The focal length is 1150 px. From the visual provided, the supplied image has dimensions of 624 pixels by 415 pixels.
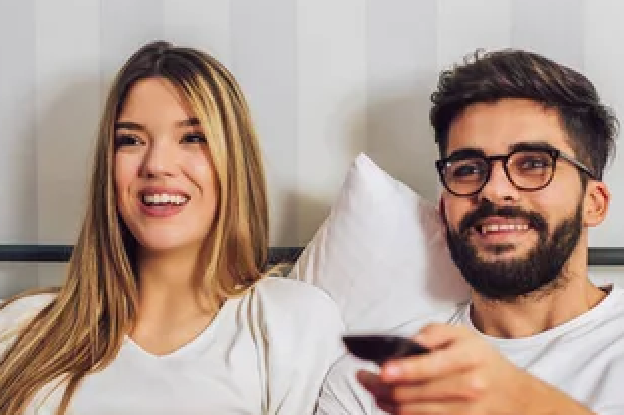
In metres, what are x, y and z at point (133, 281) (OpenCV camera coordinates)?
(-0.27, 0.11, 1.75)

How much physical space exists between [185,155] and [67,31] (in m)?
0.48

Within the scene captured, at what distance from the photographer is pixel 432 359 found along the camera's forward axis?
1.04 meters

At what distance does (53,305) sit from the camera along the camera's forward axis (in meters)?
1.76

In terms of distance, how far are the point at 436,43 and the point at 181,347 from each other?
67 centimetres

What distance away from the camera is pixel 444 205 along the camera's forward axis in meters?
1.63

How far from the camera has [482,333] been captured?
1596 mm

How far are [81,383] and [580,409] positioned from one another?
779 millimetres

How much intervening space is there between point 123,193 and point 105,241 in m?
0.09

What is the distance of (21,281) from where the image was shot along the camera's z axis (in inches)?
81.3

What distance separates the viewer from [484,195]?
5.02 feet

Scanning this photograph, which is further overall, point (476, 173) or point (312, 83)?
point (312, 83)

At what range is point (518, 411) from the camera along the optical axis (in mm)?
1104

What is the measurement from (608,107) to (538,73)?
0.34 metres

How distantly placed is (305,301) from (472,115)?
14.2 inches

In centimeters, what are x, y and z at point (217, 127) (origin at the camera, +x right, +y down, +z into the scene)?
(-14, -12, 174)

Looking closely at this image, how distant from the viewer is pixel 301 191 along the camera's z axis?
77.0 inches

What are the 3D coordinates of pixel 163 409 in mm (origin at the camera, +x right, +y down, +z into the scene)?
(-212, 289, 1622)

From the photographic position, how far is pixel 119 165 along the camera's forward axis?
1.75 metres

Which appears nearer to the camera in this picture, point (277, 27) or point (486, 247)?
point (486, 247)
